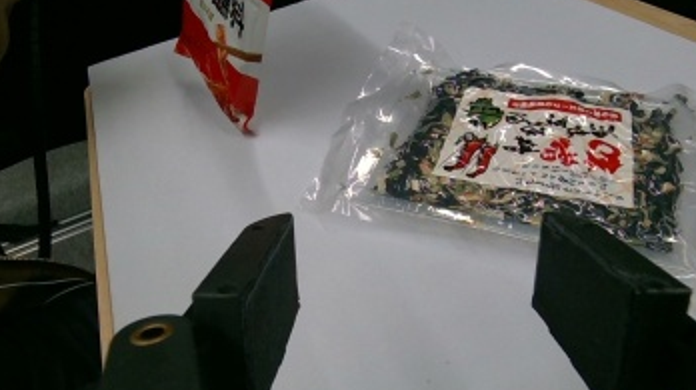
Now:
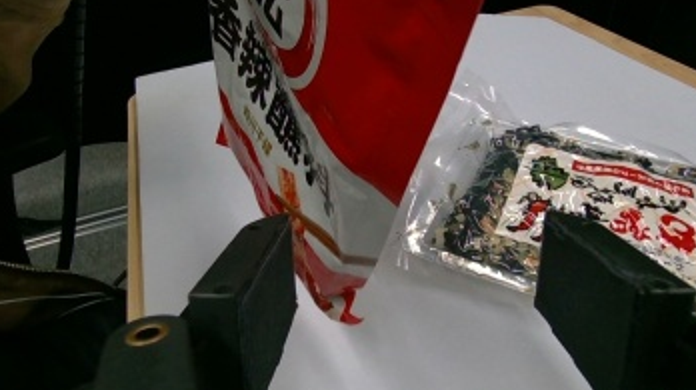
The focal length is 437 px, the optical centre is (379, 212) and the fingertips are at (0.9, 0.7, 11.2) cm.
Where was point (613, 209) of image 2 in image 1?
[544, 140]
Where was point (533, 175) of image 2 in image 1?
[470, 116]
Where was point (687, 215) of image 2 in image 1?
[613, 138]
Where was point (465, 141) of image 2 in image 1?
[406, 91]
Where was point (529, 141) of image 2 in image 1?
[467, 85]
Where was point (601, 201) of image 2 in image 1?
[533, 133]
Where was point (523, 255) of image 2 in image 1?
[458, 191]
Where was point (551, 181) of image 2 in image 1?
[487, 120]
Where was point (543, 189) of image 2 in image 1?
[479, 128]
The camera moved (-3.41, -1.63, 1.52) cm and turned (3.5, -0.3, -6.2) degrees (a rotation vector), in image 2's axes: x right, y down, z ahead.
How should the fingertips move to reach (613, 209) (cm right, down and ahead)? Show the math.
Same point in image 1: (544, 140)
Lens distortion: small
Without the rotation = (544, 140) rotated by (-3.5, 0.3, 6.2) degrees = (551, 185)
Shift in x = 551 - 613 = -62 px
Pixels from centre = 551 - 379 = 172 px
Depth = (focal length * move right - pixels from centre * move ahead) / shift = (437 * (-3.41) - 172 * 1.52) / (-62) = (-1490.17 - 261.44) / (-62) = -1751.61 / (-62) = 28.3 cm
Right of the camera = (x - centre x) * depth / focal length = (613 - 379) * 28.3 / 437 = 15.2 cm
Down from the camera = (y - centre y) * depth / focal length = (209 - 212) * 28.3 / 437 = -0.2 cm
From the fingertips = (right, down, depth) - fingertips = (15.2, -0.2, 28.3) - (0.9, 0.7, 11.2) = (14.3, -0.9, 17.1) cm
Between the fingers? no
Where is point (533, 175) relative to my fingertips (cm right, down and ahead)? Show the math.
Same point in image 1: (470, 116)
Lens distortion: small
Without the rotation = (470, 116) rotated by (-3.5, 0.3, 6.2) degrees = (480, 154)
Shift in x = 480 - 533 = -53 px
Pixels from centre = 480 - 379 = 101 px
Depth = (focal length * move right - pixels from centre * move ahead) / shift = (437 * (-3.41) - 101 * 1.52) / (-53) = (-1490.17 - 153.52) / (-53) = -1643.69 / (-53) = 31.0 cm
Right of the camera = (x - centre x) * depth / focal length = (533 - 379) * 31.0 / 437 = 10.9 cm
Down from the camera = (y - centre y) * depth / focal length = (175 - 212) * 31.0 / 437 = -2.6 cm
From the fingertips = (right, down, depth) - fingertips = (10.9, -2.6, 31.0) - (0.9, 0.7, 11.2) = (10.0, -3.3, 19.8) cm
Between the fingers? no
